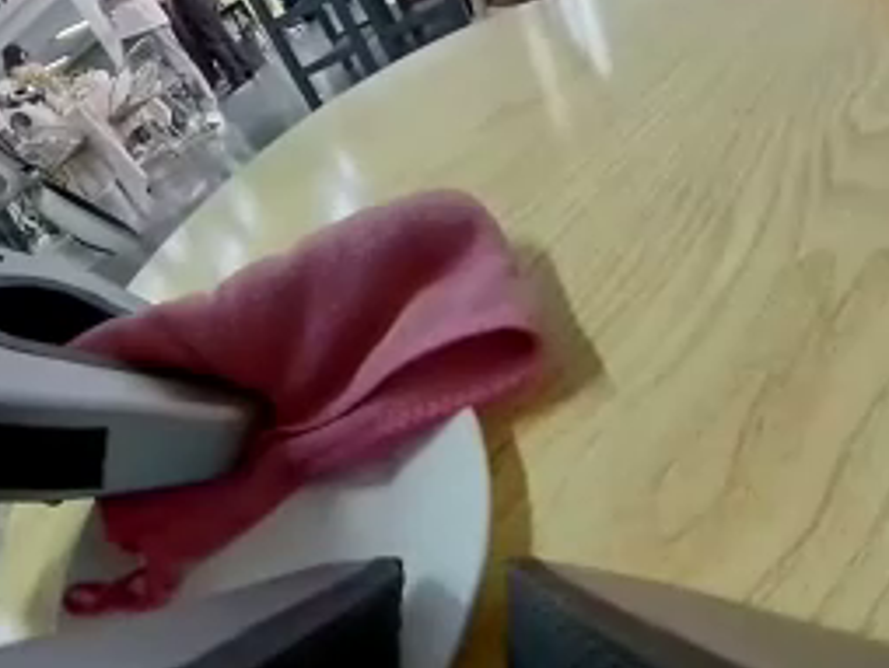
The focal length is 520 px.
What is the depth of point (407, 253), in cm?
16.3
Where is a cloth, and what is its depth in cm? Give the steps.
Pixel: (393, 320)
Endpoints: (210, 294), (318, 478)
Size in the image = √((318 - 210)² + (478 - 294)²) = 213 px
Actual size ≈ 6.4 cm
Depth = focal length × actual size / size in the image = 520 × 6.4 / 213 = 15.6 cm
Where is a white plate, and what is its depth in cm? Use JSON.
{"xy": [418, 508], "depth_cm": 13.6}
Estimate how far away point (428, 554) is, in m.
0.13
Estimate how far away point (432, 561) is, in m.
0.12
